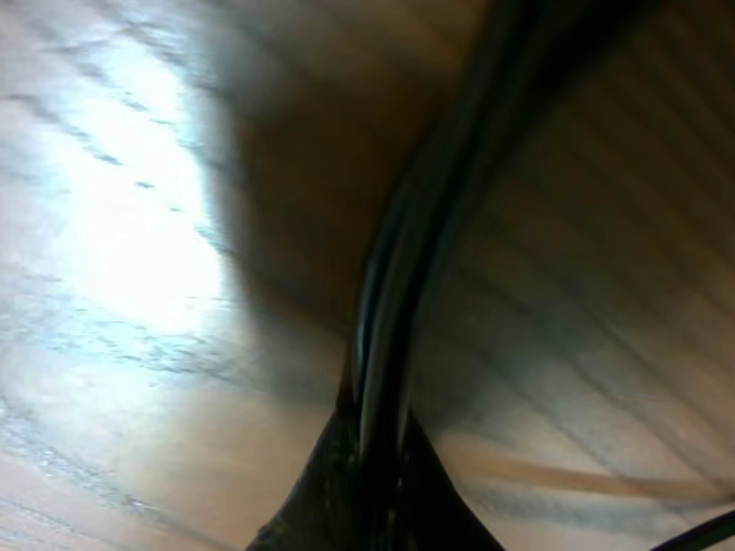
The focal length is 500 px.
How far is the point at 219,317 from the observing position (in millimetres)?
81

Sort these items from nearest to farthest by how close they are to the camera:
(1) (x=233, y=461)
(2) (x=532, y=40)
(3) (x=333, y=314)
(2) (x=532, y=40)
(3) (x=333, y=314)
(1) (x=233, y=461)

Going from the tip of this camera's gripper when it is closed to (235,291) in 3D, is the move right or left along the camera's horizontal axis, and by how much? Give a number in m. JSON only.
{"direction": "left", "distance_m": 0.019}

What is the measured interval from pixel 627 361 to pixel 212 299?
0.074m

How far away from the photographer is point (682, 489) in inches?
4.55

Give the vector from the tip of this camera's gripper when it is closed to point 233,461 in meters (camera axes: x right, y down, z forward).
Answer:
(-0.026, 0.004, 0.008)

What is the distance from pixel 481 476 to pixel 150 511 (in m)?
0.076

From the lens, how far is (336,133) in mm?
65

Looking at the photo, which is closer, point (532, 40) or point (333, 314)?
point (532, 40)

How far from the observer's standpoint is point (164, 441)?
9.9 cm

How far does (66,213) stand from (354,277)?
43mm

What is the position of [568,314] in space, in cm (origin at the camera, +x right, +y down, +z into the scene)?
(3.4, 0.7, 8.5)

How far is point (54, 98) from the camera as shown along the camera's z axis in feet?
0.200

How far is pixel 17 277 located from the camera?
75 millimetres

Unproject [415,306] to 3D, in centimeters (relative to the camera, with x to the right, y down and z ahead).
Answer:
(0.8, 0.5, 8.3)

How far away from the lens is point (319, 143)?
6.6 cm

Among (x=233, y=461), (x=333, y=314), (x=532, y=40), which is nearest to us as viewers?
(x=532, y=40)

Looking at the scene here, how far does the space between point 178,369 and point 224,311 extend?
0.016m

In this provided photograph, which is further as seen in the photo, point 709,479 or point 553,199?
point 709,479

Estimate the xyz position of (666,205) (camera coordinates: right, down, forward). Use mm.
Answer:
(45, -10, 74)

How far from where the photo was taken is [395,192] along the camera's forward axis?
71 mm

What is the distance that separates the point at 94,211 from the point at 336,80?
39 mm

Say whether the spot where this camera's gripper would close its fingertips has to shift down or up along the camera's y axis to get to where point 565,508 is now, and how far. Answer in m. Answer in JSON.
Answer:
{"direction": "down", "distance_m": 0.021}

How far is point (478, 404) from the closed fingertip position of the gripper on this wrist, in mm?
25

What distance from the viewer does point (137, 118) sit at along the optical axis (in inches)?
2.47

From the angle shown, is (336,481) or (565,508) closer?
(336,481)
